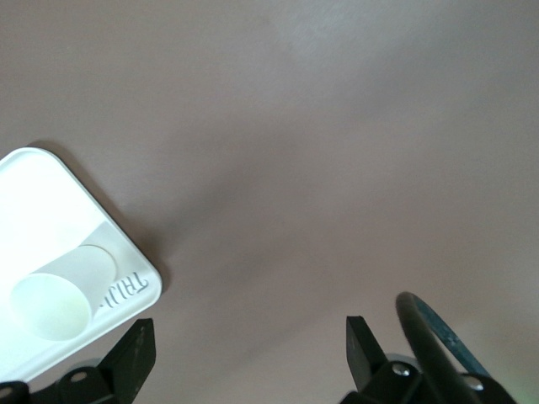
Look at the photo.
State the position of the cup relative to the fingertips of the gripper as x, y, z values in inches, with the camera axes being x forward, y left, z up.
(5.6, 7.6, -1.4)
